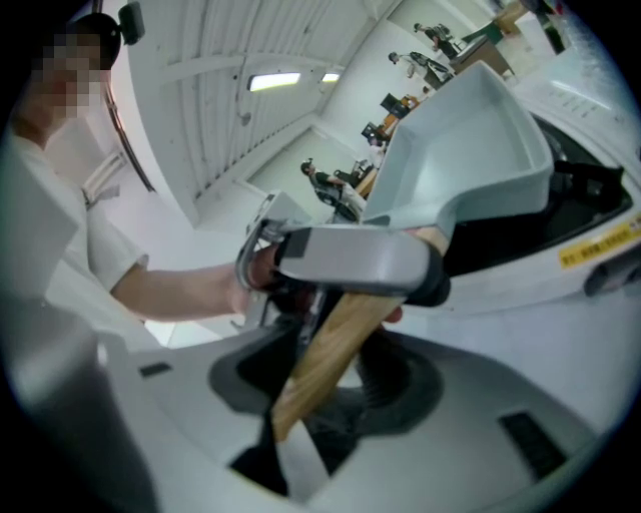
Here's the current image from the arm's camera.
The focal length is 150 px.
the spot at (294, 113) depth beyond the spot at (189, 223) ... 5 ft.
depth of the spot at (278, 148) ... 11 ft.
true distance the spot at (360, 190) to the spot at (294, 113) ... 10 ft.
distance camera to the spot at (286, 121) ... 11 ft.
